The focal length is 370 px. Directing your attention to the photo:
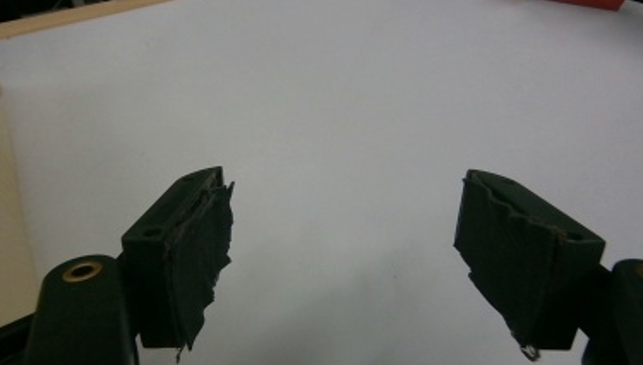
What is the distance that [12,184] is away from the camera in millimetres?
204

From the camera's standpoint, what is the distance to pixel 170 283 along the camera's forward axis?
0.226ft

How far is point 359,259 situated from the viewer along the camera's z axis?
0.627ft

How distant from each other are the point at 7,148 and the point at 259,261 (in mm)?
180

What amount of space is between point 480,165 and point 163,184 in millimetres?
199

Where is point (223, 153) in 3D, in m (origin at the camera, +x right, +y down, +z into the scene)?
(-0.064, -0.019, 0.240)

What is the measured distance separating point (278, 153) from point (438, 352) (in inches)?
5.74

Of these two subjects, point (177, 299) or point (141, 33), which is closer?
point (177, 299)

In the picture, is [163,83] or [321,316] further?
[163,83]

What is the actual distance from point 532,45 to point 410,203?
25.4 centimetres

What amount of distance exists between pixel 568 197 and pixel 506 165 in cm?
3.9

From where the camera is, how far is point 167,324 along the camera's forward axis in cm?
7.1

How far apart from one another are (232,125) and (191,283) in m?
0.20

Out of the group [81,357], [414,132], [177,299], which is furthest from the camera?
[414,132]

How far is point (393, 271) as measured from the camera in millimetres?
188

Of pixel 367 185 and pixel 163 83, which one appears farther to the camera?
pixel 163 83

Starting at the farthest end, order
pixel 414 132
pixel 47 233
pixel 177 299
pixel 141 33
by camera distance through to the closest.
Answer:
pixel 141 33 > pixel 414 132 > pixel 47 233 > pixel 177 299

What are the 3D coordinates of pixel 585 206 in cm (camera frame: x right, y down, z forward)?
(15.6, 1.4, 22.3)

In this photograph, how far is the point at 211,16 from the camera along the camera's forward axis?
1.256 ft

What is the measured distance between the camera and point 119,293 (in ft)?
0.20

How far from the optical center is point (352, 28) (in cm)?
37.5

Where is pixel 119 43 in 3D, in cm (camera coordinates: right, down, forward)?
(-18.7, -12.9, 33.6)

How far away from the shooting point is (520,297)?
7.8cm
